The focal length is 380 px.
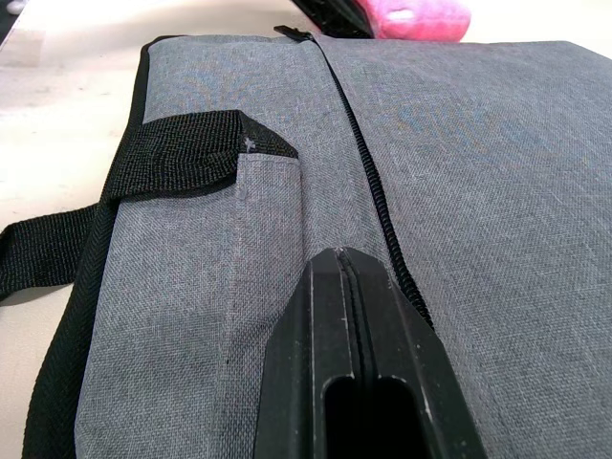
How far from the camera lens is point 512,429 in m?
0.072

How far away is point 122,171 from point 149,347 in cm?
5.9

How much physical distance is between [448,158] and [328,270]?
0.221ft

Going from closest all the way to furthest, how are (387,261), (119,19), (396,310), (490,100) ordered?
(396,310) < (387,261) < (490,100) < (119,19)

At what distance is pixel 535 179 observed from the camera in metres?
0.116

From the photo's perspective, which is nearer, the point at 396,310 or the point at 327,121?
the point at 396,310

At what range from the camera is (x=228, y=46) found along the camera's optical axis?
0.575 ft

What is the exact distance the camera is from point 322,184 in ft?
0.379

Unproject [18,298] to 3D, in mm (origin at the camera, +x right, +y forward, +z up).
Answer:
(-87, 112, -22)

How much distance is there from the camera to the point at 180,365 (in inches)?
3.28

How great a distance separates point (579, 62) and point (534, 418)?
0.597 ft

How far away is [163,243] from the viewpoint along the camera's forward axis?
0.104m

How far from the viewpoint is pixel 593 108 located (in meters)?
0.144

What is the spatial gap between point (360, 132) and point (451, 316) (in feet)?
0.226

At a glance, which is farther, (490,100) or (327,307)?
(490,100)

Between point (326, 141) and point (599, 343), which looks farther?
point (326, 141)

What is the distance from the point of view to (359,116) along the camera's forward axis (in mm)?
131

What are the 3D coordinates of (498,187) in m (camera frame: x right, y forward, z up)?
(0.059, 0.113, 0.012)

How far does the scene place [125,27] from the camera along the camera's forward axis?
24.3 centimetres

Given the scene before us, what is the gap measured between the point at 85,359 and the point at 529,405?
9.7 centimetres

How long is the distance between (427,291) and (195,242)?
6.3 centimetres

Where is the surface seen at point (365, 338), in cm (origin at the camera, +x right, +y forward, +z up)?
(1.0, 6.3, -1.9)

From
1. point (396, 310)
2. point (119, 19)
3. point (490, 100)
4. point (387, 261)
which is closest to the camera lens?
point (396, 310)
